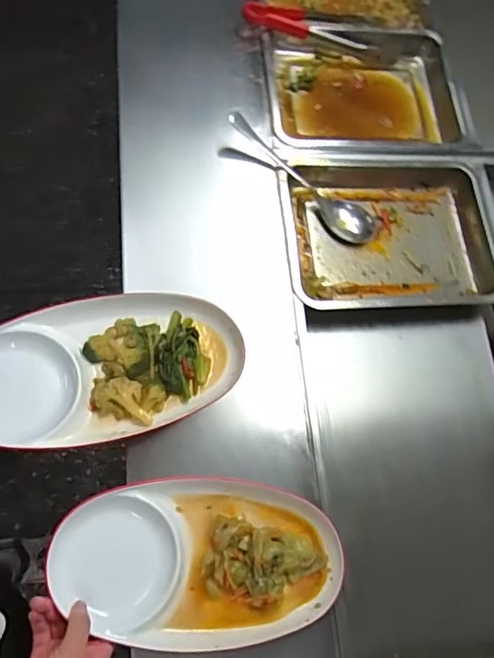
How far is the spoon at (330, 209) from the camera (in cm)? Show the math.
Edge pixels: (229, 121), (376, 234)
True size across the line of sight ≈ 30.0 cm
Size in pixels = √((376 - 229)² + (234 - 121)²) = 185 px
Focal length ≈ 530 px
Distance from the camera = focal length × true size / size in pixels = 530 × 30.0 / 185 = 85.9 cm
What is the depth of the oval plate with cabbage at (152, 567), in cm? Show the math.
Edge pixels: (44, 563), (344, 563)
True size across the line of sight ≈ 34.7 cm
Size in pixels = 344 - 44 = 300 px
Distance from the camera = focal length × true size / size in pixels = 530 × 34.7 / 300 = 61.3 cm
